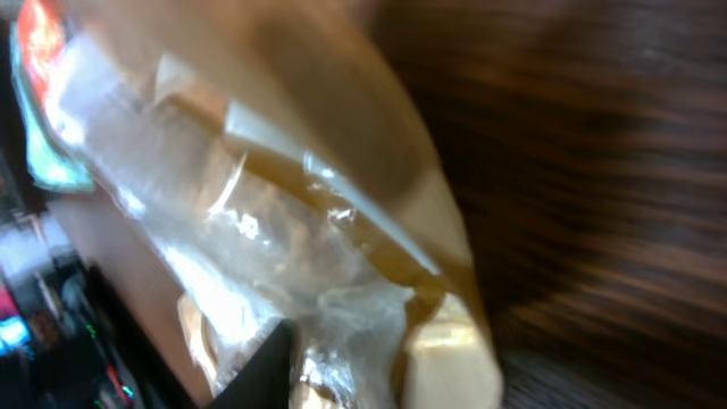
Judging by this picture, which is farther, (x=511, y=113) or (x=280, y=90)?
(x=280, y=90)

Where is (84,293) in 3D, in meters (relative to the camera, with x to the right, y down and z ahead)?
(-0.347, 0.114, 0.459)

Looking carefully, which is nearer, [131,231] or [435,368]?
[435,368]

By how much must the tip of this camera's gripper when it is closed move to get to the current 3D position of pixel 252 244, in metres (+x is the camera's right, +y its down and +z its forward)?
(-0.030, -0.023, 0.008)

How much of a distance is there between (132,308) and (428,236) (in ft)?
1.352

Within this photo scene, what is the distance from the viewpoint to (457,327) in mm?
80

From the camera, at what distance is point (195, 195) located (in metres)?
0.114

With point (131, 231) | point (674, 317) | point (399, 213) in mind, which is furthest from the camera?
point (131, 231)

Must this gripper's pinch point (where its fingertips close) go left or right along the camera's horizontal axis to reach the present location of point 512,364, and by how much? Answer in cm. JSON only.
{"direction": "right", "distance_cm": 3.3}

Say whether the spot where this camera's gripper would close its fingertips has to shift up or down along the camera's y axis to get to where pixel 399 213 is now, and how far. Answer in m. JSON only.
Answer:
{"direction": "up", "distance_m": 0.033}

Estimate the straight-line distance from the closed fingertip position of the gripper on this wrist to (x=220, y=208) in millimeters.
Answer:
54

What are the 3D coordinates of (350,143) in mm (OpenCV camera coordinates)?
(-2, -13, 80)

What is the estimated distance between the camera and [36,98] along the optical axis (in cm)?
20.9

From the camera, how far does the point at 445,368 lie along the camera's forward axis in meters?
0.068

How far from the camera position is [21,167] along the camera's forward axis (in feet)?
1.575

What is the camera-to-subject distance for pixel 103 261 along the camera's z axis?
0.427 meters

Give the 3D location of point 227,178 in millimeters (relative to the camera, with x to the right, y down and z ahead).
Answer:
(-37, -7, 103)

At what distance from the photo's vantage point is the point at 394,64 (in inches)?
3.07

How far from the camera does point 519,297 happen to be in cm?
7.3

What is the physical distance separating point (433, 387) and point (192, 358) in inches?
9.96

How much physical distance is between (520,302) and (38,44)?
247 mm

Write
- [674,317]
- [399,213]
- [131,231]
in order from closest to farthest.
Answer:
[674,317] → [399,213] → [131,231]

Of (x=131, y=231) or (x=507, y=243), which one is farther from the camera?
(x=131, y=231)

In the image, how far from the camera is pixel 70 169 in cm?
25.1

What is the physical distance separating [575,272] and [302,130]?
62 millimetres

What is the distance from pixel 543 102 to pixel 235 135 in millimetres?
73
